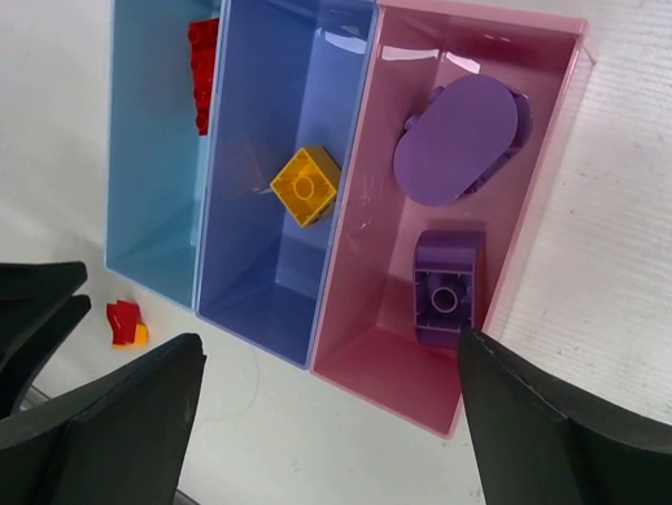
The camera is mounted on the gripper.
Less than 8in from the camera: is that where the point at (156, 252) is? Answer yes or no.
No.
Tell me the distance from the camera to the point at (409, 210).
10.9in.
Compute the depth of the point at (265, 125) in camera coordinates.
10.8in.
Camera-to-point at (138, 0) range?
10.6in.
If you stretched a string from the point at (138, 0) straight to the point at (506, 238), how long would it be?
8.8in.
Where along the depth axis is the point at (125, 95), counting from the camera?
11.0in.
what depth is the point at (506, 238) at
9.9in.
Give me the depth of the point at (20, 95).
17.0in.
